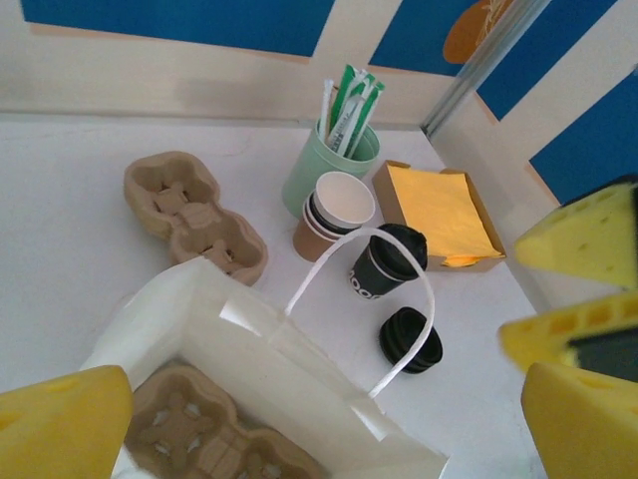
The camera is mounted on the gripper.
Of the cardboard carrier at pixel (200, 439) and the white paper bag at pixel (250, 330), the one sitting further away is the cardboard carrier.
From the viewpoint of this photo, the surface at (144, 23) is 21 in away.
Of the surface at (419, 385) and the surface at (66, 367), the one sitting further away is the surface at (419, 385).
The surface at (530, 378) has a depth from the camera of 4 in.
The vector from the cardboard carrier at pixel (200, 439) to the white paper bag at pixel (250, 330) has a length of 8 in.
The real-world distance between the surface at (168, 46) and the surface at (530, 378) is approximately 26 in.
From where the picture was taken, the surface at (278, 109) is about 31 in away.
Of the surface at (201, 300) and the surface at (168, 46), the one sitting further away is the surface at (168, 46).
